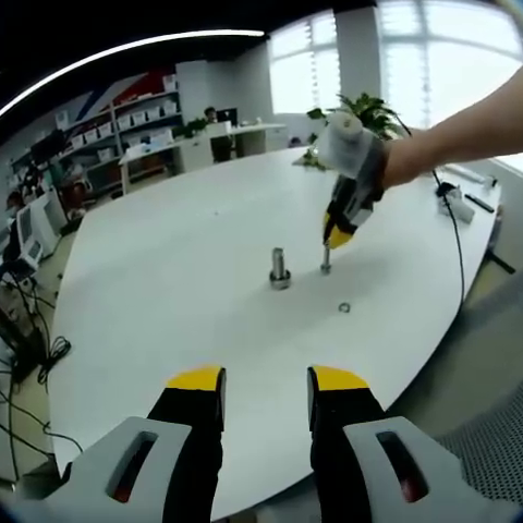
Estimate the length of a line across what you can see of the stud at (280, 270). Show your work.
Actual size ≈ 6.8 cm
Opposite edges: (280, 247), (280, 289)
Size in the image = 289 − 247 = 42 px
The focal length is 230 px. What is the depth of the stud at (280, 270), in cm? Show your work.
Depth = focal length × actual size ÷ size in the image = 230 × 6.8 ÷ 42 = 37.2 cm
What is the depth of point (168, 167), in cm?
417.2
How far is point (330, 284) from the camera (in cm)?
37.2
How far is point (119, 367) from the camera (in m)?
0.271
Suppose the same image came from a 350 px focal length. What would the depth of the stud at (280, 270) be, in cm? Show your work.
Depth = focal length × actual size ÷ size in the image = 350 × 6.8 ÷ 42 = 56.7 cm
